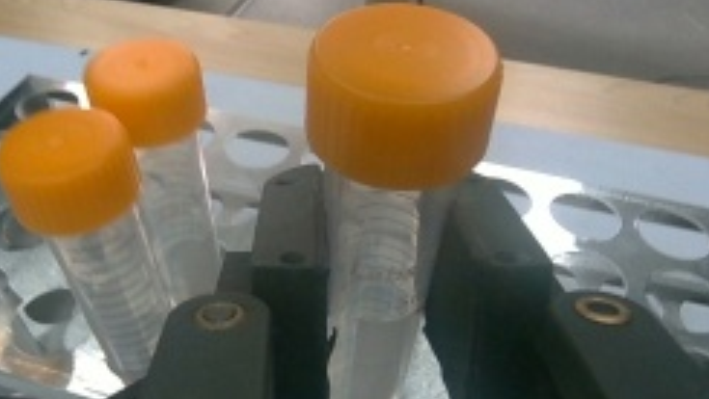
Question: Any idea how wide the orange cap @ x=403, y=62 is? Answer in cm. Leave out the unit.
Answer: 1.8

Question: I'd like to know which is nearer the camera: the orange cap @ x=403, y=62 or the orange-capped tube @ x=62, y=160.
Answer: orange cap

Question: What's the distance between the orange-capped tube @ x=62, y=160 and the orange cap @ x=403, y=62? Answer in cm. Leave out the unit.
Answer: 6.0

